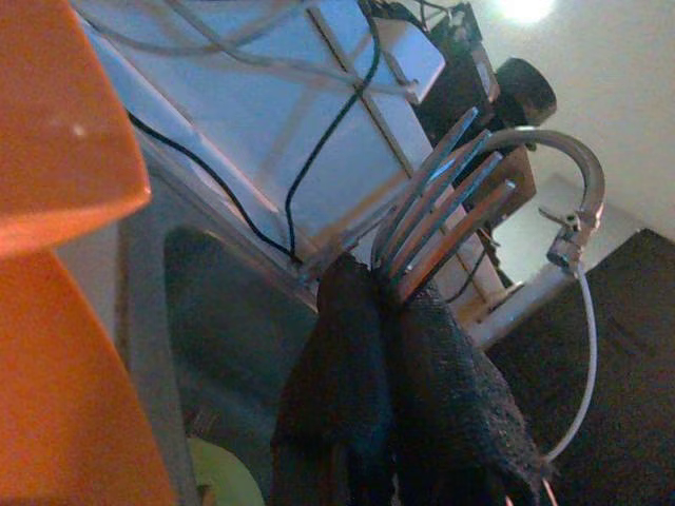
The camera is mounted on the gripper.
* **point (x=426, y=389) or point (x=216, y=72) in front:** Point (x=426, y=389)
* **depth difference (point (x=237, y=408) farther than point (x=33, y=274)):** 37.5 cm
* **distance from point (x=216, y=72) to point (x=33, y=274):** 31.5 cm
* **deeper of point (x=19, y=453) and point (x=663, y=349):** Point (x=663, y=349)
